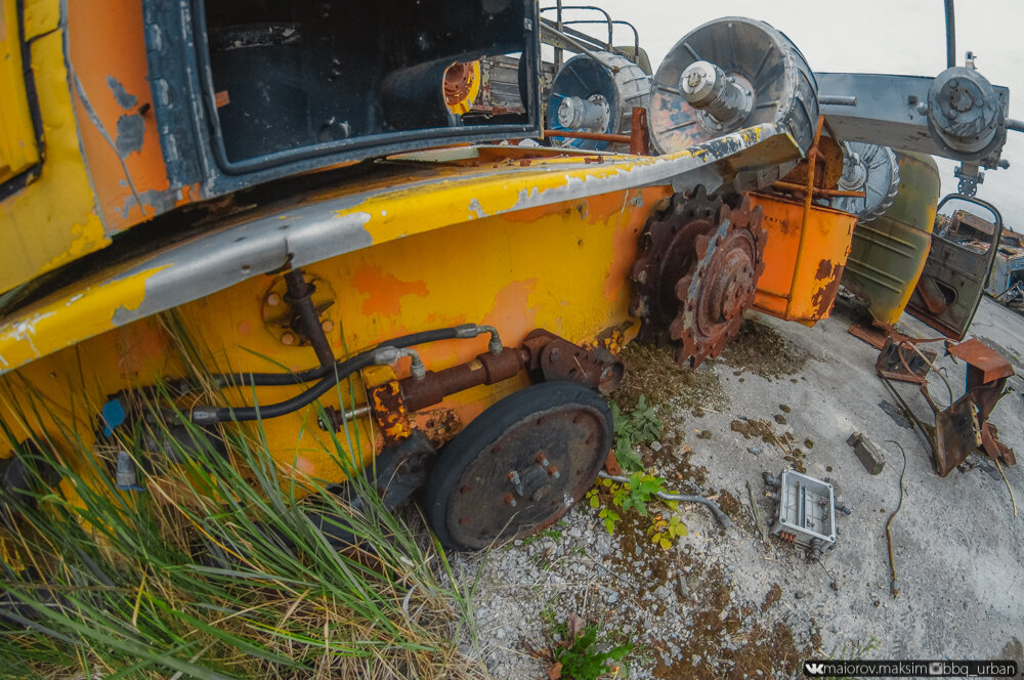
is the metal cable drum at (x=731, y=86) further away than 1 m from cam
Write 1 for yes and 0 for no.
1
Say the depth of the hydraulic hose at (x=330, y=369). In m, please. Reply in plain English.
The camera is 1.44 m from the hydraulic hose at (x=330, y=369).
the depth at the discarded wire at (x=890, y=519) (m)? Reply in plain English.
2.34 m.
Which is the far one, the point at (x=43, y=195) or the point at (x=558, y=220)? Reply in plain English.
The point at (x=558, y=220) is further away.
